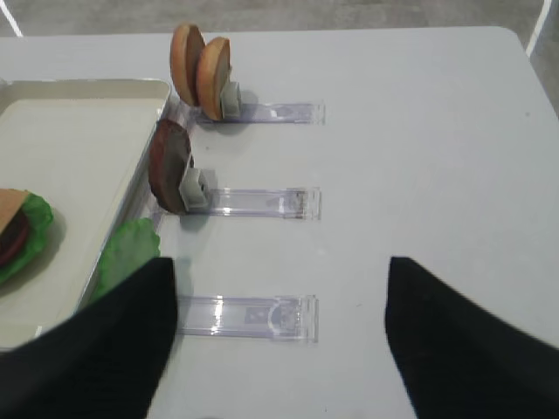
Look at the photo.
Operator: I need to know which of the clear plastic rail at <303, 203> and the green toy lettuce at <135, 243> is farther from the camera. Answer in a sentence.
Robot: That's the clear plastic rail.
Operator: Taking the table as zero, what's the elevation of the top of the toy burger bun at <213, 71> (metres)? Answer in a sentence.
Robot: Its top is 0.095m up.
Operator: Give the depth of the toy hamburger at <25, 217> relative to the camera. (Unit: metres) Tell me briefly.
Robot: Somewhere near 0.418m.
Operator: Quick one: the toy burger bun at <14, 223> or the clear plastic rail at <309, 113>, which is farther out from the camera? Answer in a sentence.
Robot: The clear plastic rail is further away.
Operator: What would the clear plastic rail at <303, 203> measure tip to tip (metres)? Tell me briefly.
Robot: Best guess, 0.120m.
